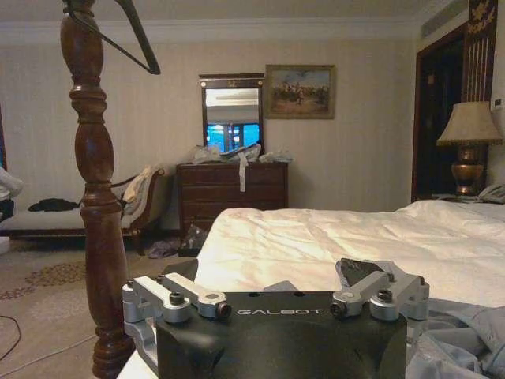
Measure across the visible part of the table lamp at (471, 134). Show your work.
Physical size ≈ 59.6 cm
Opposite edges: (453, 175), (487, 102)
Apparent size = √((487 - 453)² + (175 - 102)²) = 81 px
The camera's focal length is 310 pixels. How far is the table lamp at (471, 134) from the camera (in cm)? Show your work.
Depth = focal length × physical size / apparent size = 310 × 59.6 / 81 = 228.1 cm
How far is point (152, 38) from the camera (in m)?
3.574
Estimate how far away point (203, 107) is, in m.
3.620
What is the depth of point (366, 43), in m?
3.644
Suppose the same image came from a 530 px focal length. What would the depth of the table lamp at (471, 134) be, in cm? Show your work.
Depth = focal length × physical size / apparent size = 530 × 59.6 / 81 = 390.0 cm
